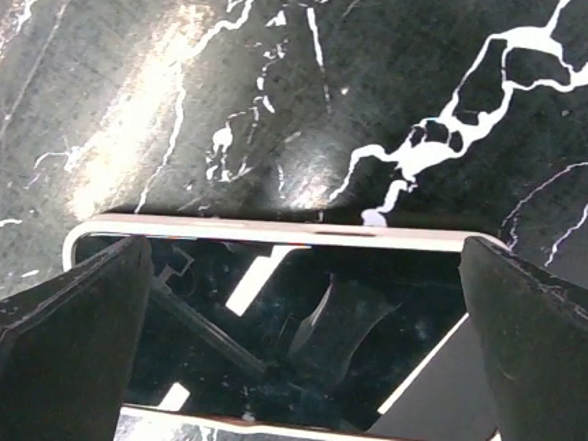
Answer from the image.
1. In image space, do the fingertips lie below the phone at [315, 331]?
no
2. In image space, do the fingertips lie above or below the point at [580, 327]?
above
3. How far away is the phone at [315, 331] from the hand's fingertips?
~4.1 cm
